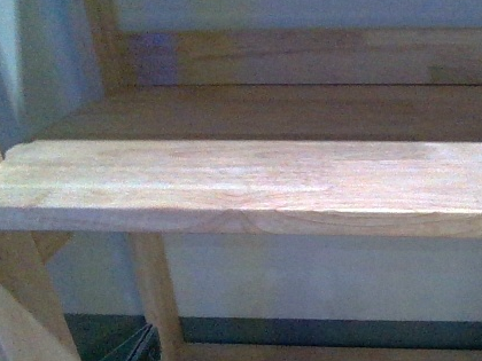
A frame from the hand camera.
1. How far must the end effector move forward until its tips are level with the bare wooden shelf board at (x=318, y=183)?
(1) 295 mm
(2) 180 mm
(2) 180 mm
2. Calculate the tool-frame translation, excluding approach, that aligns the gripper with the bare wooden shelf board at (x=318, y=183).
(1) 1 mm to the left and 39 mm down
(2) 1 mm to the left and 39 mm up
(1) 1 mm to the left and 39 mm down
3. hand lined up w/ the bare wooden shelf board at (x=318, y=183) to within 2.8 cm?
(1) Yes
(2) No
(2) No
